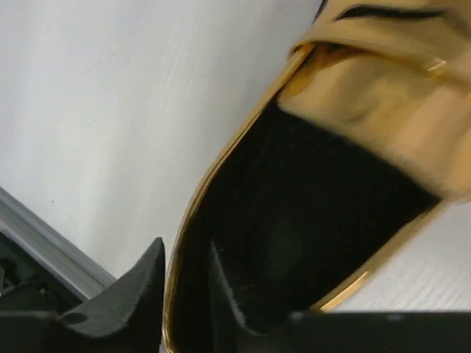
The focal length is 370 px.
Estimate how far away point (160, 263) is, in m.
0.12
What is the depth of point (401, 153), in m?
0.11
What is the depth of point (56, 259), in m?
0.36
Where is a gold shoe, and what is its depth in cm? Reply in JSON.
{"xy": [374, 130], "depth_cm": 11.4}
